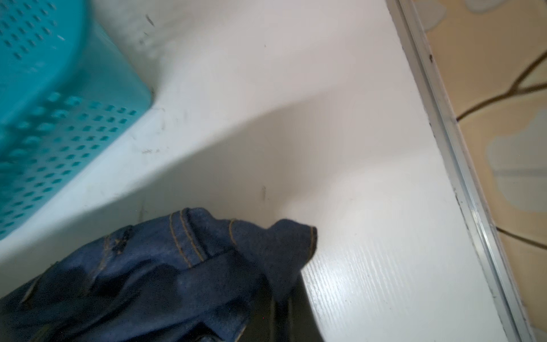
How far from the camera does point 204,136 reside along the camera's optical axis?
0.18 m

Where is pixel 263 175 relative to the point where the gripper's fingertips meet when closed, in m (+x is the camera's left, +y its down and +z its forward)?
(0.013, -0.043, 0.084)

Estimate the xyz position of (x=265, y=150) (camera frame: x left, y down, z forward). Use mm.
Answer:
(12, -13, 179)

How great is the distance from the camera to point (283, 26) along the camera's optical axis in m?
0.18

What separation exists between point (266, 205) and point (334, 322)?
0.12 meters

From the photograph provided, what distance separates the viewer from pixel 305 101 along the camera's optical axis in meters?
0.18

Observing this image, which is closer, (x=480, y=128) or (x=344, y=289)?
(x=344, y=289)

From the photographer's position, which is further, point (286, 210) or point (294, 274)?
point (286, 210)

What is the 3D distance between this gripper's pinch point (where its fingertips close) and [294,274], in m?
0.02

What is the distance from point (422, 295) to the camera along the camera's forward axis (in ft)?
0.57

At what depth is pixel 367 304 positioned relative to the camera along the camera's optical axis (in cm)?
17.4

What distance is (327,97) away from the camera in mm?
182

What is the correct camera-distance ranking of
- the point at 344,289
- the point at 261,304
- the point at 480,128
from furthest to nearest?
the point at 480,128 > the point at 344,289 > the point at 261,304

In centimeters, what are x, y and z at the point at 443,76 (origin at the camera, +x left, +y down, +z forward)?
(-19.6, -10.0, 22.9)

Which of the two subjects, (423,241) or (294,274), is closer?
(294,274)

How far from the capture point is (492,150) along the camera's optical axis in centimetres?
20.2

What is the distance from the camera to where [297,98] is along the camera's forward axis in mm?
181

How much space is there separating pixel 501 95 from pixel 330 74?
162 mm

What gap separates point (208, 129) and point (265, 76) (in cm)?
7.1

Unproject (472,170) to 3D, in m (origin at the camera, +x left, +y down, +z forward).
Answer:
(-0.228, 0.005, 0.226)

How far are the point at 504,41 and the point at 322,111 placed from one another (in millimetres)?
166

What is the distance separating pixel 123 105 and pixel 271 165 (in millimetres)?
123

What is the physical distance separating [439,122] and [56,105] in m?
0.33

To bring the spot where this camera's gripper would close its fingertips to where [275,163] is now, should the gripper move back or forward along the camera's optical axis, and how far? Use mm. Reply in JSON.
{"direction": "forward", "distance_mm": 84}

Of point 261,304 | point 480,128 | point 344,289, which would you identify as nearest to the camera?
point 261,304

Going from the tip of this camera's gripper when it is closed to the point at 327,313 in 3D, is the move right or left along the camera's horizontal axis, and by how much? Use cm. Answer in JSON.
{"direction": "right", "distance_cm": 4.5}

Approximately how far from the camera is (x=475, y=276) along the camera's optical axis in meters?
0.18
